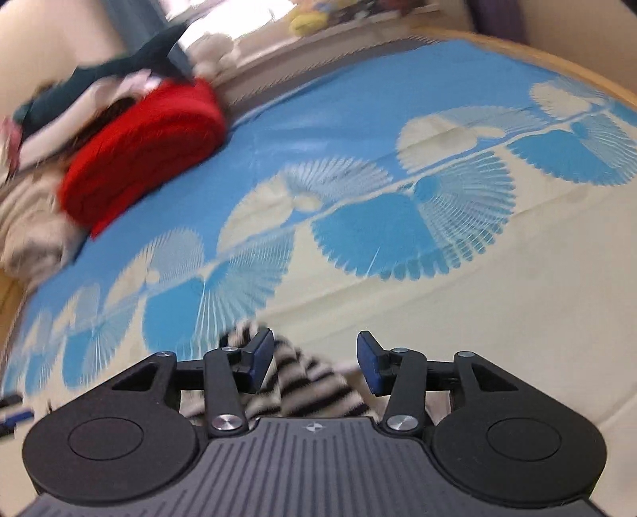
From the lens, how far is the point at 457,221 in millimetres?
297

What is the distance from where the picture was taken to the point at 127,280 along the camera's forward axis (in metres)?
0.510

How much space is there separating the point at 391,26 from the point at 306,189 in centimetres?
104.0

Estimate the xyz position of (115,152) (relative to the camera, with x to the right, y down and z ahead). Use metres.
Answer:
(-0.546, -0.307, 0.622)

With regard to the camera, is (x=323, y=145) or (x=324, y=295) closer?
(x=324, y=295)

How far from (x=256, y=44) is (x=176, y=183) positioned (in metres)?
0.813

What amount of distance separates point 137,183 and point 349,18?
1.061m

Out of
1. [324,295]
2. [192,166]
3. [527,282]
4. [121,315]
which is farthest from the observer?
[192,166]

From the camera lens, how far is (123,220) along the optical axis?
74.4 cm

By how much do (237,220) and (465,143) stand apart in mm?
379

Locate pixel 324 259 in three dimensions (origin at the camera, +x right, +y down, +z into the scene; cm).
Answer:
(0.8, -0.7, 33.9)

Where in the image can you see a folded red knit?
[143, 151]

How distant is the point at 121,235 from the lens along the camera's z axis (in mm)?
677

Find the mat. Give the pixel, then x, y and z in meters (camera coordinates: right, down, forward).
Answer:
[518, 302], at (0.175, 0.032, 0.214)

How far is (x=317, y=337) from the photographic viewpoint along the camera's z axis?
0.906 feet

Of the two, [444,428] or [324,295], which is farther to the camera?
[324,295]

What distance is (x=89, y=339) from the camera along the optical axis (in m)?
0.442

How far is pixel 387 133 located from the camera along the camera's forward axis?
46.4 cm

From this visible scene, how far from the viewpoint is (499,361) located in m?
0.193
